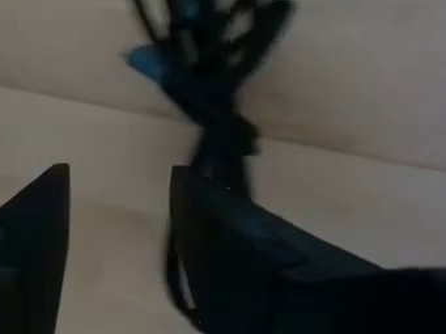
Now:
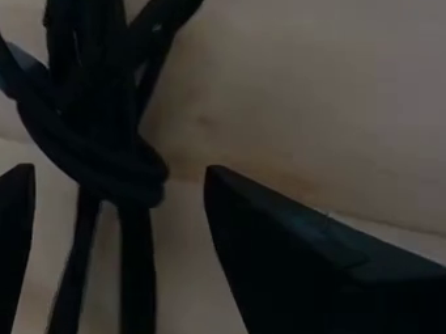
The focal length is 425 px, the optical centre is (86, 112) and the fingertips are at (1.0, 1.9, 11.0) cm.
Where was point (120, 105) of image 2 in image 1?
[233, 90]
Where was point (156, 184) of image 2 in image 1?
[248, 140]
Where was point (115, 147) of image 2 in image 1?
[227, 117]
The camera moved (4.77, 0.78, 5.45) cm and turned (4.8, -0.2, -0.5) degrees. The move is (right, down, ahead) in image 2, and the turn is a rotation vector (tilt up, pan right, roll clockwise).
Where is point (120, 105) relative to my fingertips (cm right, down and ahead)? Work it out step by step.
In image 1: (233, 90)
Lens distortion: small
Corrected for the turn = (233, 90) rotated by (-4.8, 0.2, 0.5) degrees = (235, 127)
Shift in x = 235 - 120 = 115 px
Pixels from centre = 235 - 86 = 149 px
Depth = (focal length · move right - pixels from centre · move ahead) / shift = (425 · 4.77 - 149 · 5.45) / 115 = (2027.25 - 812.05) / 115 = 1215.2 / 115 = 10.6 cm
Right of the camera = (x - centre x) · depth / focal length = (120 - 86) · 10.6 / 425 = 0.8 cm
Down from the camera = (y - centre y) · depth / focal length = (105 - 112) · 10.6 / 425 = -0.2 cm
From the fingertips = (right, down, depth) - fingertips = (0.8, -0.2, 10.6) - (1.0, 1.9, 11.0) = (-0.2, -2.1, -0.4) cm
Between the fingers? no
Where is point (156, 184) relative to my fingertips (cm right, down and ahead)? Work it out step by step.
In image 1: (248, 140)
Lens distortion: small
Corrected for the turn = (248, 140) rotated by (-4.8, 0.2, 0.5) degrees = (251, 178)
Shift in x = 251 - 156 = 95 px
Pixels from centre = 251 - 86 = 165 px
Depth = (focal length · move right - pixels from centre · move ahead) / shift = (425 · 4.77 - 165 · 5.45) / 95 = (2027.25 - 899.25) / 95 = 1128 / 95 = 11.9 cm
Right of the camera = (x - centre x) · depth / focal length = (156 - 86) · 11.9 / 425 = 2.0 cm
Down from the camera = (y - centre y) · depth / focal length = (184 - 112) · 11.9 / 425 = 2.0 cm
From the fingertips = (right, down, depth) - fingertips = (2.0, 2.0, 11.9) - (1.0, 1.9, 11.0) = (1.0, 0.1, 0.9) cm
Between the fingers? maybe
